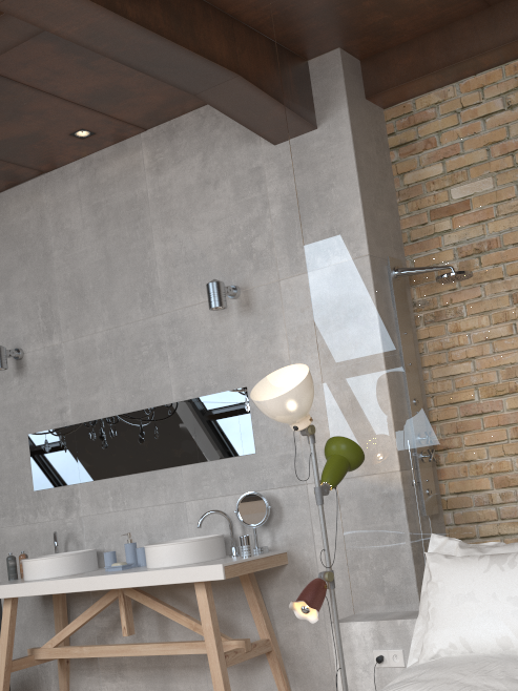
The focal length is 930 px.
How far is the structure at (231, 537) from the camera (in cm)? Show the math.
Opposite edges: (198, 520), (238, 553)
Physical size ≈ 28.8 cm
Apparent size = √((238 - 198)² + (553 - 520)²) = 52 px
Distance from the camera = focal length · physical size / apparent size = 930 · 28.8 / 52 = 515.1 cm
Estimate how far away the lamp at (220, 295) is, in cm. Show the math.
Opposite edges: (207, 293), (239, 293)
Physical size ≈ 18.0 cm
Apparent size = 239 - 207 = 32 px
Distance from the camera = focal length · physical size / apparent size = 930 · 18.0 / 32 = 523.1 cm
